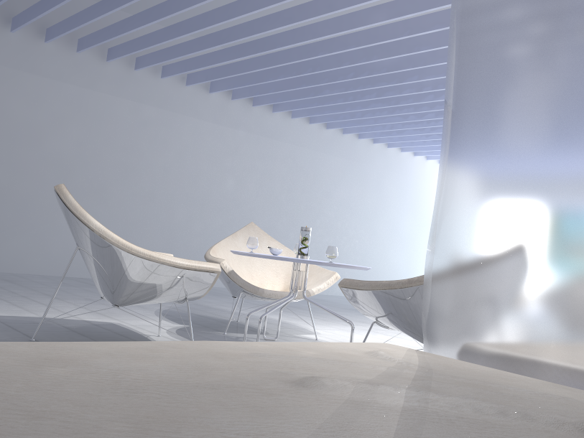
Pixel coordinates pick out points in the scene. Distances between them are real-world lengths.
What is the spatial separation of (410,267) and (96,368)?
10.4 meters

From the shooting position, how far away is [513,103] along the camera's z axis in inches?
53.8

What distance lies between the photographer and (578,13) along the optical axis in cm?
128

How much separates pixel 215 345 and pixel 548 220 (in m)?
0.70

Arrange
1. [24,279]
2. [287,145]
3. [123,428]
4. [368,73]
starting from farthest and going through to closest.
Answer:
1. [287,145]
2. [368,73]
3. [24,279]
4. [123,428]

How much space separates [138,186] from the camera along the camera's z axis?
7520 millimetres

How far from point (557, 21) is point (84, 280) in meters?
6.26

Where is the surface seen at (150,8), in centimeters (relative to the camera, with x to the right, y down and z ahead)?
(-128, -190, 575)

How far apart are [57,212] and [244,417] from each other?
6.79 m

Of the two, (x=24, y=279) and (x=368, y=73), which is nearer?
(x=24, y=279)

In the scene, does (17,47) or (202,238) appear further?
(202,238)

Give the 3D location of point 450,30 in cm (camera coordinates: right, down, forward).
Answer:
(37, -44, 148)

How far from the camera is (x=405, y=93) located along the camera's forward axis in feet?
23.1

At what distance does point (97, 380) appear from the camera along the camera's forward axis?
0.68 m

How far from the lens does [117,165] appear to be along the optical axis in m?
7.34

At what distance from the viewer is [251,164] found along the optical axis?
8.61 meters

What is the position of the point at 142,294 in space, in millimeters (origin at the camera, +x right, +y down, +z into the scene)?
(-697, 353, 2967)

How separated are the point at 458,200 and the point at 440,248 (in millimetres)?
117

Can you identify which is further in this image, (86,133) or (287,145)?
(287,145)

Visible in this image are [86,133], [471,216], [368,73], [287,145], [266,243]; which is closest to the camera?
[471,216]

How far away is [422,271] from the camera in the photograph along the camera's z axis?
36.6 ft

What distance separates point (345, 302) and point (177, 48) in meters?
3.87

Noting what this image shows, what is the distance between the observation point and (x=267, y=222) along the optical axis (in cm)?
882
